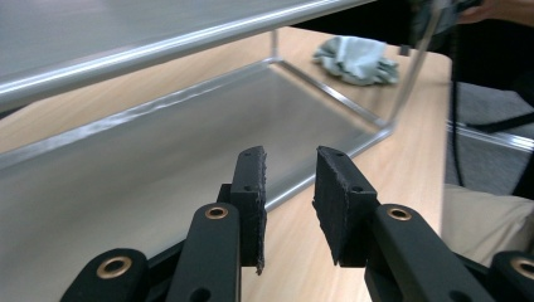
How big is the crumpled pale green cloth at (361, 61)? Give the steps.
Actual span ≈ 15.3 cm
Edge pixels: (312, 57), (397, 64)
Span in pixels = √((397 - 312)² + (64 - 57)²) = 85 px
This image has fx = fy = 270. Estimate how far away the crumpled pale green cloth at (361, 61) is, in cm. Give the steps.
Depth = focal length × actual span / span in pixels = 270 × 15.3 / 85 = 48.6 cm
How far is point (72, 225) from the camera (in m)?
0.285
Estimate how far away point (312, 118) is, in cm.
40.1
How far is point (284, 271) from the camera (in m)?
0.251
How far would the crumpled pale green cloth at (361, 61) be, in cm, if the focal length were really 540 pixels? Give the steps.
Depth = focal length × actual span / span in pixels = 540 × 15.3 / 85 = 97.2 cm
